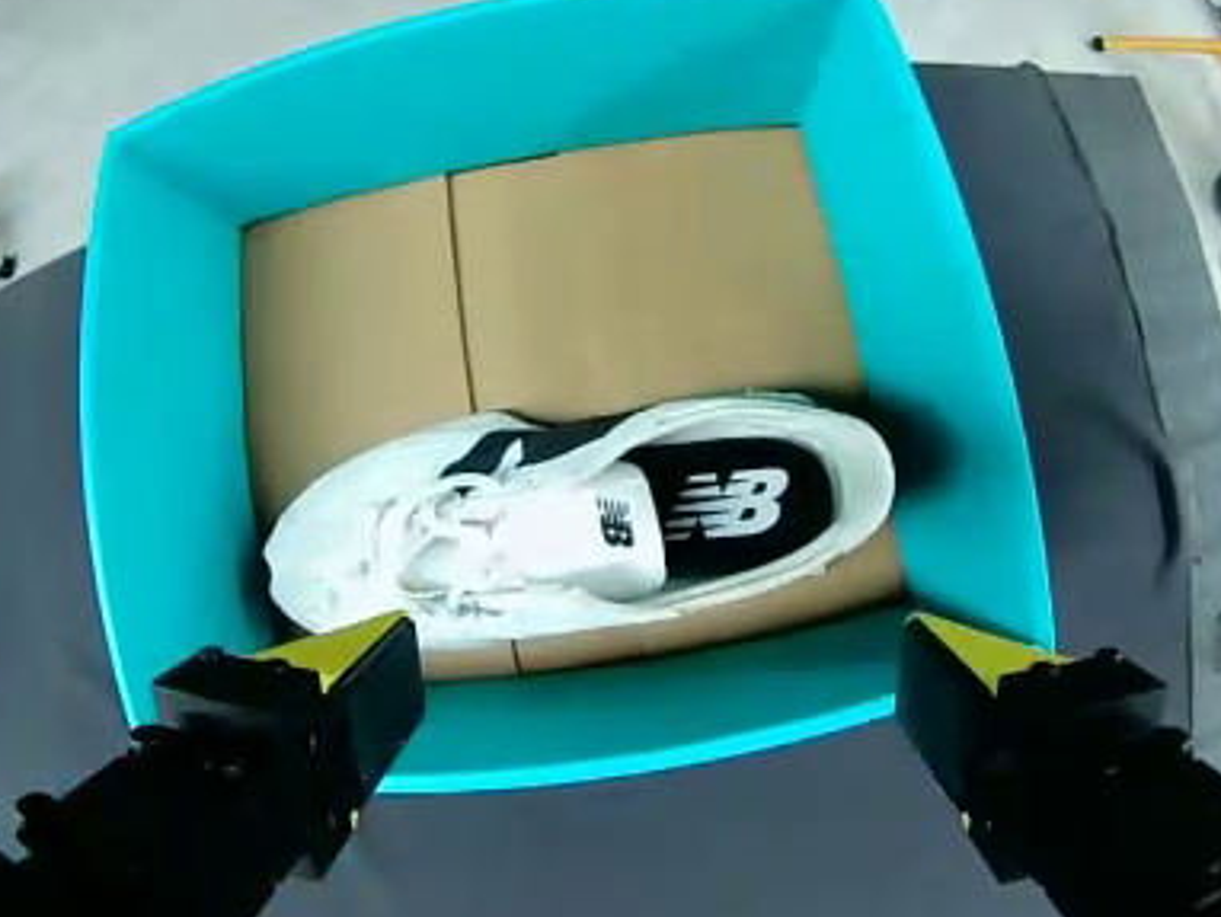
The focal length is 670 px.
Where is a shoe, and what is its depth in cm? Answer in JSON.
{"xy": [490, 528], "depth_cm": 25.6}
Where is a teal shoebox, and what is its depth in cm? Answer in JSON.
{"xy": [596, 65], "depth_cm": 29.4}
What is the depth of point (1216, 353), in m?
0.373
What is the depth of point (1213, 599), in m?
0.342
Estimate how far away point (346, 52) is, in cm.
23.9
